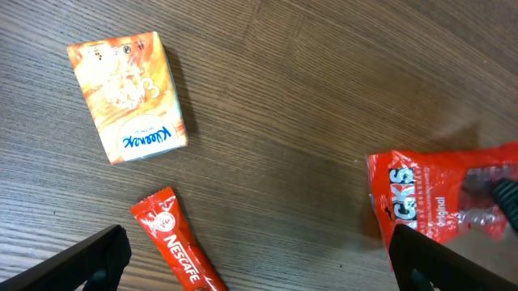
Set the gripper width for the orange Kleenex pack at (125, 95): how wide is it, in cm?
5.2 centimetres

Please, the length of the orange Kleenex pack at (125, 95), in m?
0.074 metres

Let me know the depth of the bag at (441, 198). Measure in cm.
22.3 centimetres

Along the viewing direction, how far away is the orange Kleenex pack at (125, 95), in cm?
16.0 centimetres

